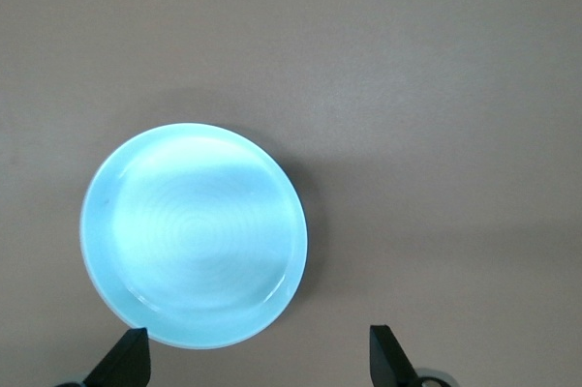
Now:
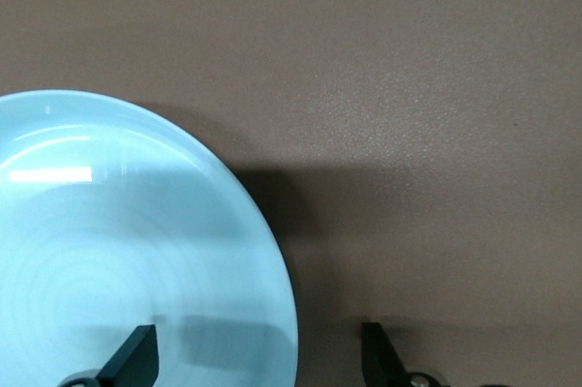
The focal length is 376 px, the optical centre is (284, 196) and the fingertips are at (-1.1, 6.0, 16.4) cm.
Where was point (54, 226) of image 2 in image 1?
[177, 191]
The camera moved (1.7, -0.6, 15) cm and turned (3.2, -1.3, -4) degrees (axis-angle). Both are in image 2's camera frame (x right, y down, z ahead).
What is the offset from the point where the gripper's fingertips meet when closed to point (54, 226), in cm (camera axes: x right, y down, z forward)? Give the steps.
Match in image 1: (177, 191)
Lens distortion: small
With the camera's turn undone = (177, 191) rotated by (-3.2, 1.3, 4) degrees = (186, 205)
Disparity in x = 186 - 54 = 132 px
Pixels from centre = 186 - 284 = -98 px
Depth = (focal length × move right - pixels from centre × move ahead) / disparity = (376 × 1.7 - (-98) × 15) / 132 = (639.2 - (-1470)) / 132 = 2109.2 / 132 = 16.0 cm
Right of the camera = (x - centre x) × depth / focal length = (54 - 284) × 16.0 / 376 = -9.8 cm
Down from the camera = (y - centre y) × depth / focal length = (226 - 196) × 16.0 / 376 = 1.3 cm
From the fingertips = (right, down, depth) - fingertips = (-9.8, 1.3, 16.0) - (-1.1, 6.0, 16.4) = (-8.7, -4.7, -0.4) cm
Between the fingers? no
